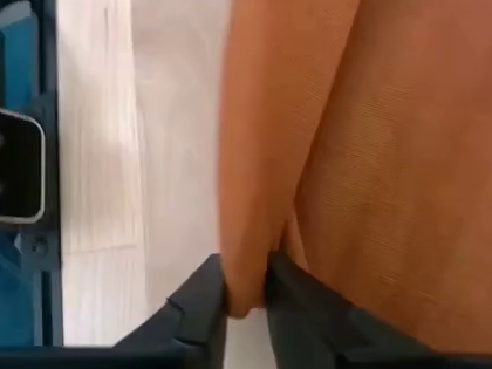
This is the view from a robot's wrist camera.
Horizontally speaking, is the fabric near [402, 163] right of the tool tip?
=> yes
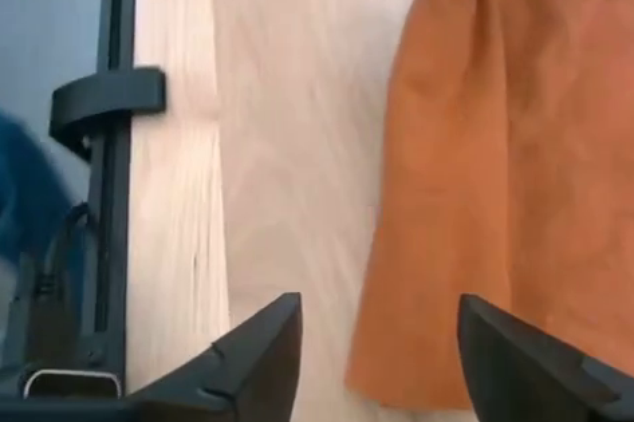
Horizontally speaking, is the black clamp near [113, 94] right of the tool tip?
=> no
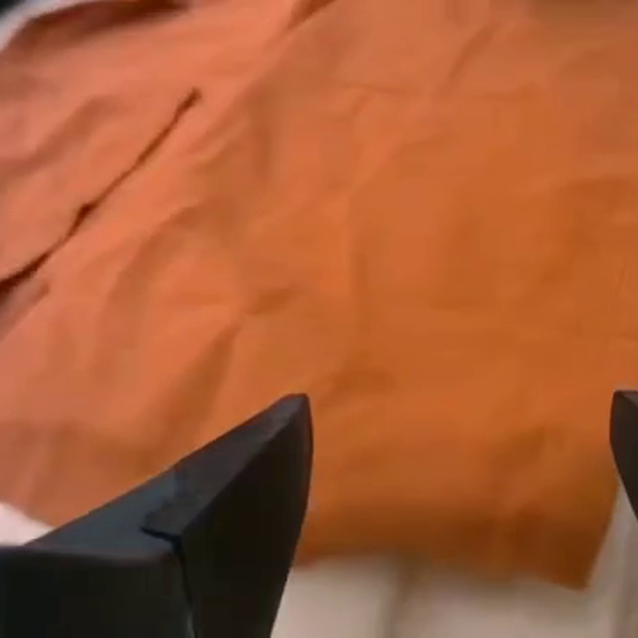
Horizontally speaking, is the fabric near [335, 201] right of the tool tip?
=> no
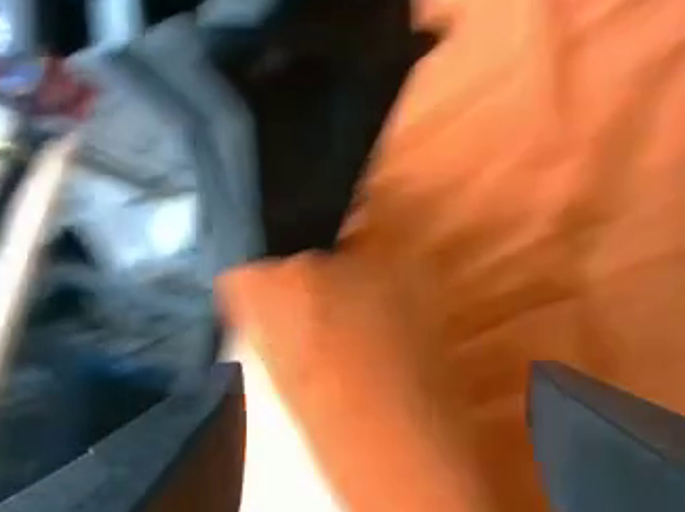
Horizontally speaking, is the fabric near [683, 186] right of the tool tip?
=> yes
